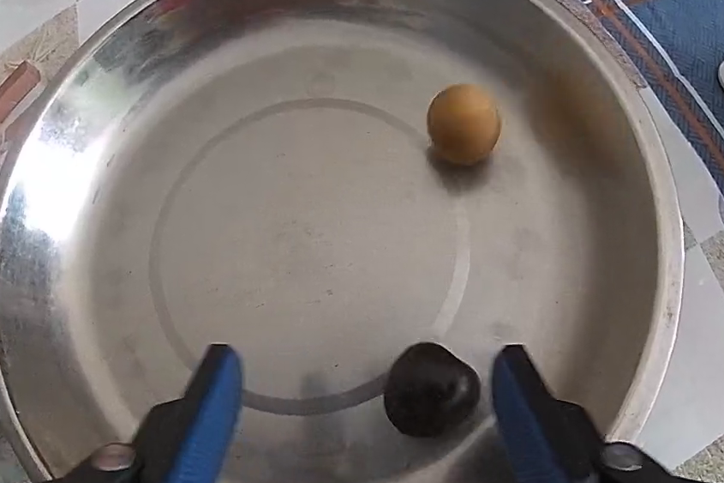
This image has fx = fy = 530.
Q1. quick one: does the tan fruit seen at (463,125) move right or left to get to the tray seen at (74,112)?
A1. left

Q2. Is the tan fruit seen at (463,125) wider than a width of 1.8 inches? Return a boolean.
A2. False

